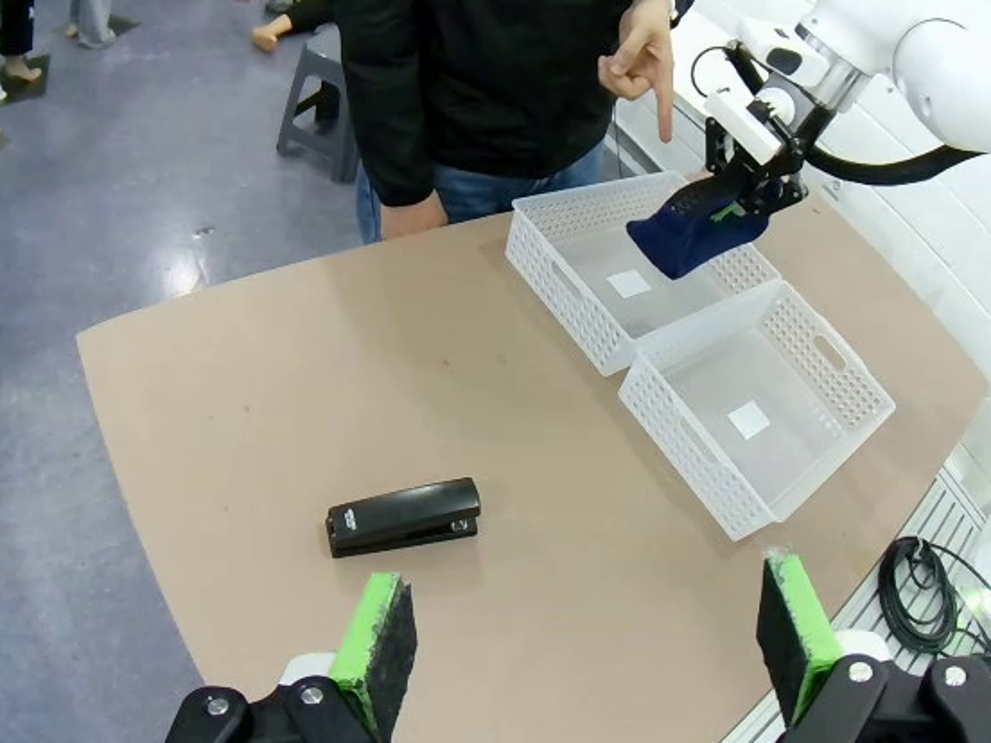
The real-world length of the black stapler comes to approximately 12 centimeters.
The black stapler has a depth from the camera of 47 centimeters.
